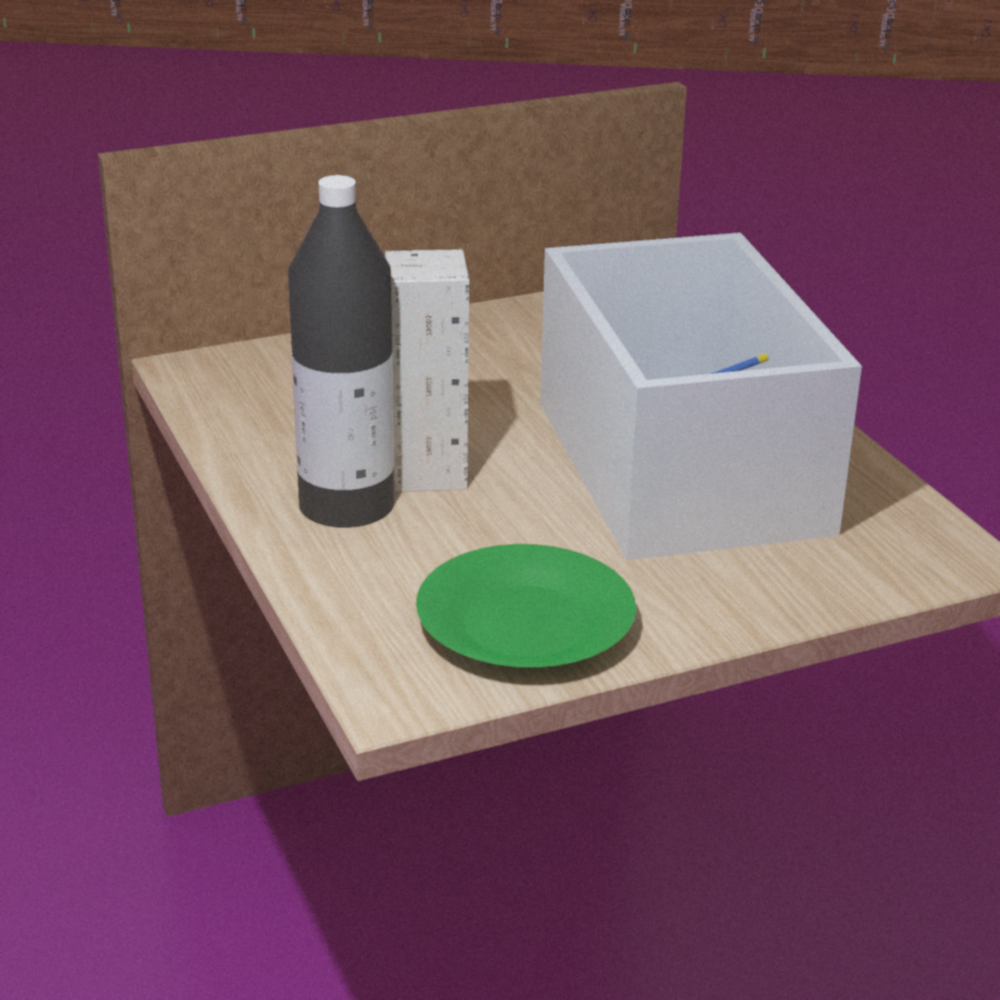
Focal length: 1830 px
[request] Distance between the box at column 430, row 369 and the point at column 879, row 365 please
[a] 3.1m
[b] 5.3m
[c] 1.9m
[reply] c
[request] Distance between the point at column 645, row 144 and the point at column 628, row 470 please
[a] 0.6m
[b] 0.3m
[reply] a
[request] Distance between the plate at column 526, row 605 and the point at column 394, row 316 please
[a] 0.4m
[b] 0.3m
[reply] b
[request] Distance between the bottle at column 342, row 365 and the point at column 491, row 757 please
[a] 0.9m
[b] 3.1m
[c] 1.7m
[reply] a
[request] Distance between the point at column 453, row 578 and the point at column 834, row 180 please
[a] 4.8m
[b] 2.8m
[reply] b
